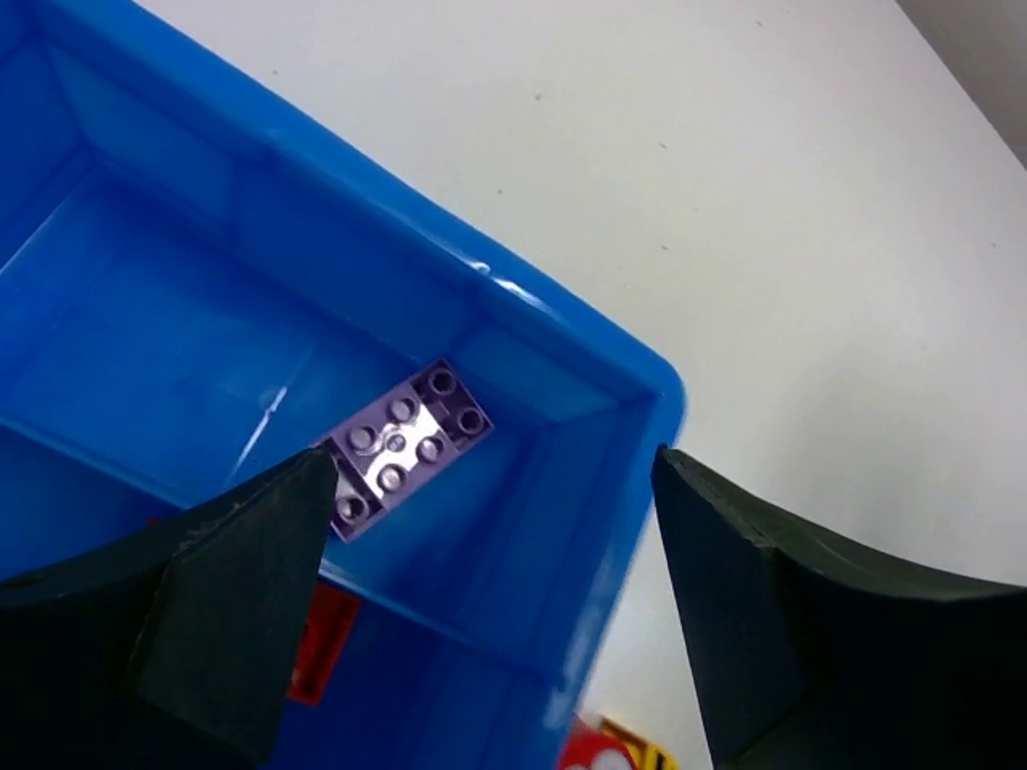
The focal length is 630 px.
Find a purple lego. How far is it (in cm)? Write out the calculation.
Position in the image: (408, 433)
Edges: (362, 408), (420, 485)
Span in the image = √((420 - 362)² + (485 - 408)²) = 96 px
Physical span ≈ 3.1 cm
Distance from the camera = focal length · physical span / span in the image = 630 · 3.1 / 96 = 20.3 cm
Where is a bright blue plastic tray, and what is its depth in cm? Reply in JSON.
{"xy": [219, 279], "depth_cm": 21.0}
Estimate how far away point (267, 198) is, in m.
0.169
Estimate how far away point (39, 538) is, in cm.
17.8
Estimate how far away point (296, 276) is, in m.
0.205
